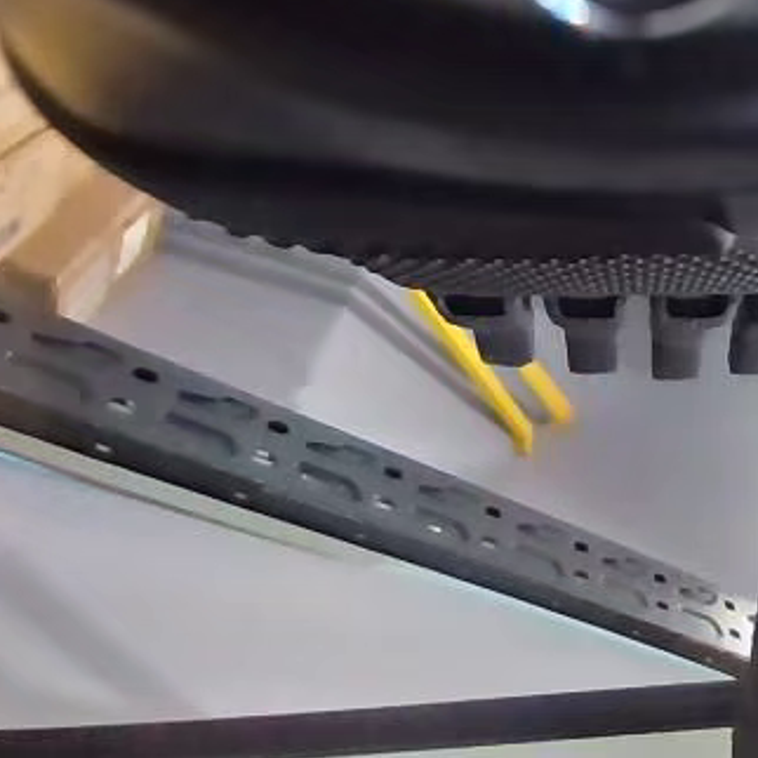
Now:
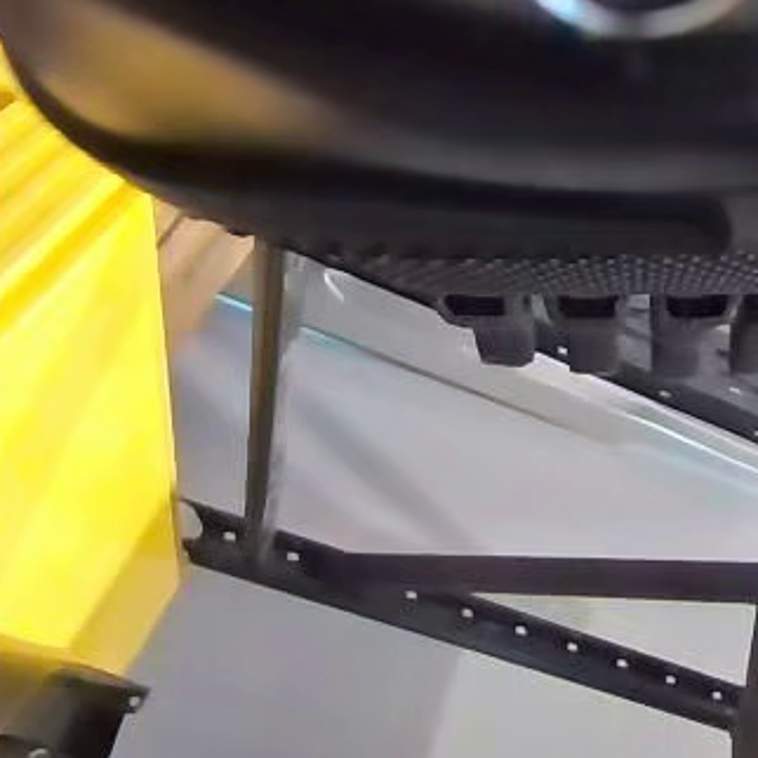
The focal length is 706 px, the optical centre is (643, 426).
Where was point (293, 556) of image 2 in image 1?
out of view
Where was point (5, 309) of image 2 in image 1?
out of view
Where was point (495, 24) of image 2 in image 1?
on the gripper
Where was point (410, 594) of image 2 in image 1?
out of view
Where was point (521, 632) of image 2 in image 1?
out of view
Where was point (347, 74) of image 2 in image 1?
on the gripper
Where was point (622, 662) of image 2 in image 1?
out of view
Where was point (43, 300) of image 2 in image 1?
out of view
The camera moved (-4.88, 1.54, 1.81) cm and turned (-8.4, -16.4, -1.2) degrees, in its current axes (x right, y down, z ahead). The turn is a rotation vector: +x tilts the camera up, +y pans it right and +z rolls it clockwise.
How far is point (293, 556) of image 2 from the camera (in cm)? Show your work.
In image 1: out of view, so can't triangulate
Estimated depth: about 63.6 cm
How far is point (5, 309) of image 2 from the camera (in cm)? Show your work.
In image 1: out of view, so can't triangulate
Estimated depth: about 22.5 cm
